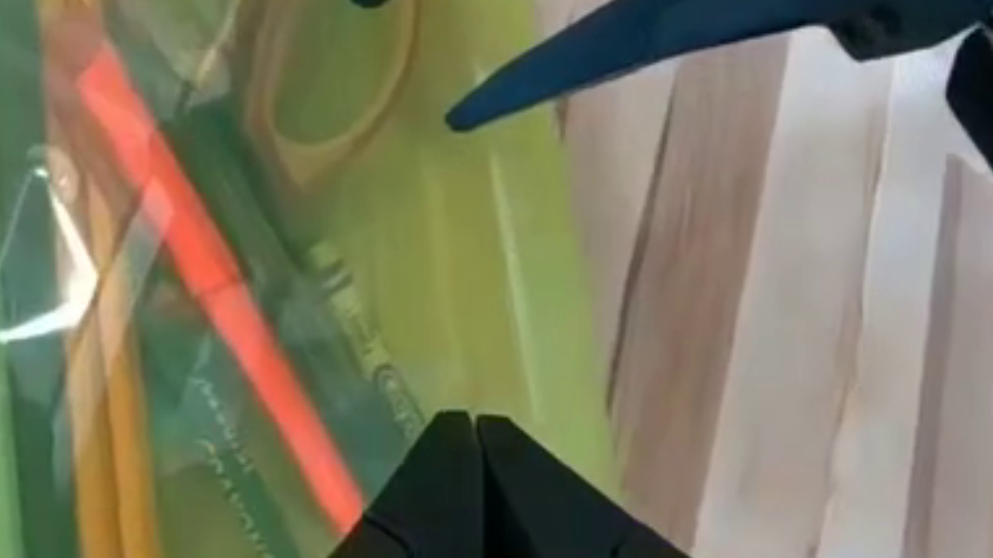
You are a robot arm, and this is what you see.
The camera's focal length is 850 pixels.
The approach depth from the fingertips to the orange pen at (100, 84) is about 8.6 cm.
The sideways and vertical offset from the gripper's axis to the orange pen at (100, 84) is 7.6 cm left and 4.1 cm up.
